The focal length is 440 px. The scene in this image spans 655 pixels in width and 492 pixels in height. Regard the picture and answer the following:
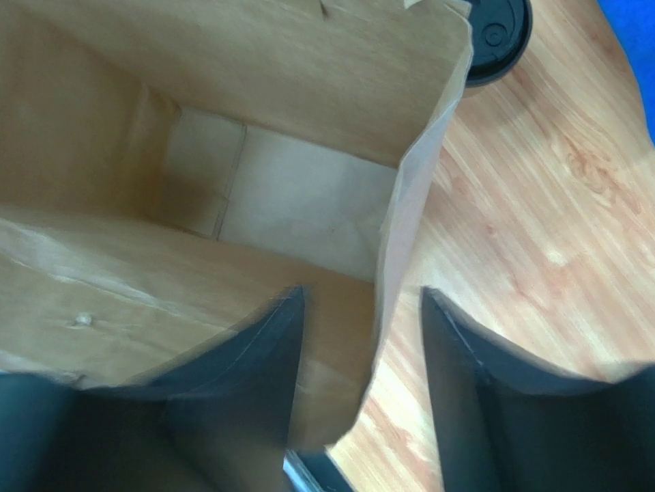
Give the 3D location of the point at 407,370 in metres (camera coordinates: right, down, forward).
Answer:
(0.079, 0.122, 0.426)

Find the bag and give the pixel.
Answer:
[241, 82]

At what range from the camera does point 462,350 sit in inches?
3.44

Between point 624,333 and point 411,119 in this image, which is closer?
point 411,119

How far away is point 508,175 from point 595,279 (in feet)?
0.413

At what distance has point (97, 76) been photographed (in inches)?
12.75

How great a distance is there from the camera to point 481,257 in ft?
1.336

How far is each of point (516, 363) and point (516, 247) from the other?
13.83 inches

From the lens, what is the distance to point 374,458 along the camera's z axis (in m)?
0.436

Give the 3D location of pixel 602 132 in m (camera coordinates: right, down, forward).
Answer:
(0.253, -0.104, 0.381)

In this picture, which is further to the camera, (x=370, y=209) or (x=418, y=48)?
(x=370, y=209)

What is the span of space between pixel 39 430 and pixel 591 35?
48.0 centimetres

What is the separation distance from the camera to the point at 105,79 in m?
0.332

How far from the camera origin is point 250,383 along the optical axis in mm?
82

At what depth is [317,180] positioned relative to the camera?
42.3 centimetres

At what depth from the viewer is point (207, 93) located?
36.4 cm

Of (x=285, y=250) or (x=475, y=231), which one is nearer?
(x=475, y=231)

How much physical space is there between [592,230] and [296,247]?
0.279 meters
